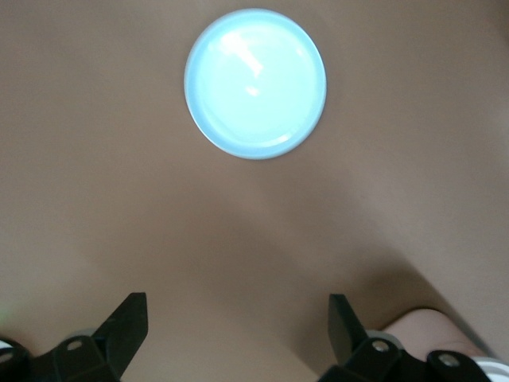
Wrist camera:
how much to move the arm left or right and up or down so it lines up with the light blue plate at (x=255, y=83)
Write numbers in words.

right by one centimetre / up by nineteen centimetres

How far forward until the jaws are level with the light blue plate at (x=255, y=83)? Write numbers in words.

twenty-seven centimetres

